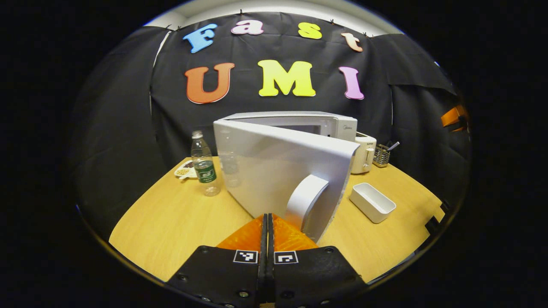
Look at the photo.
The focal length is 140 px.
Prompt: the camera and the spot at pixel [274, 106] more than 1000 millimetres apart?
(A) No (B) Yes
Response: A

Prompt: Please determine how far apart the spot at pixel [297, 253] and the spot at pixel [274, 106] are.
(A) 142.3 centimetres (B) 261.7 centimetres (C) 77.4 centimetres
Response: C

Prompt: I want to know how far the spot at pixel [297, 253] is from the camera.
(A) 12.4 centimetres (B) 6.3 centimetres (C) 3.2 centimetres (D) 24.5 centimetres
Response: B

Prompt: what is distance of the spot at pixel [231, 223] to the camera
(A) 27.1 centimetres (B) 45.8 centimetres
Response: A

